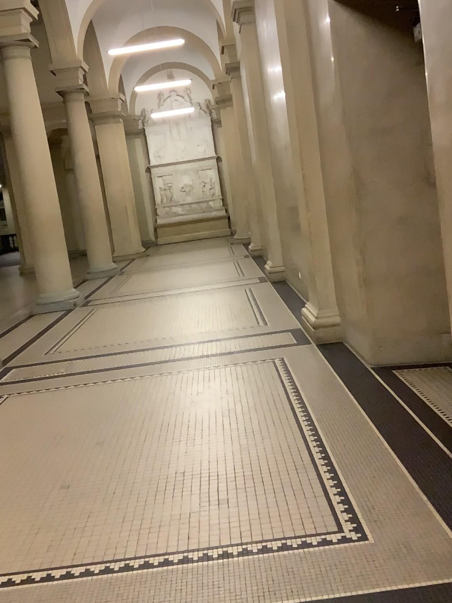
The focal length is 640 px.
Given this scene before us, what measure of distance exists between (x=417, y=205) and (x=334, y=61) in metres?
1.21

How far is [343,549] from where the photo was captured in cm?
252

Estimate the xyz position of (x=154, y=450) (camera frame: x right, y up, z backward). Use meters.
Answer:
(-0.42, -0.87, -3.77)

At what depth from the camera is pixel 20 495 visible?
133 inches

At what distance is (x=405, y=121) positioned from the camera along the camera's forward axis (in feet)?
14.9

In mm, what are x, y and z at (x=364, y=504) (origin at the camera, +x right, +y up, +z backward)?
(599, -879, -2846)

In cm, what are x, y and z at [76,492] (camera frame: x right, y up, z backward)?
(-77, -98, -333)

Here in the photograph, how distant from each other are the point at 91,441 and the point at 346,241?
2.41 metres

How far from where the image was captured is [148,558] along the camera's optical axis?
264cm

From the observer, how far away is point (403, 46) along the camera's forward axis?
4.39 meters

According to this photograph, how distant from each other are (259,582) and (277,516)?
1.56 feet

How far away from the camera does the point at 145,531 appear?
2859 millimetres

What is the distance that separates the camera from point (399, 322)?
15.8ft

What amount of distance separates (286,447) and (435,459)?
2.60 ft

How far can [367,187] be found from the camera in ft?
15.2

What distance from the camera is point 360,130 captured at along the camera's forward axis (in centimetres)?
456
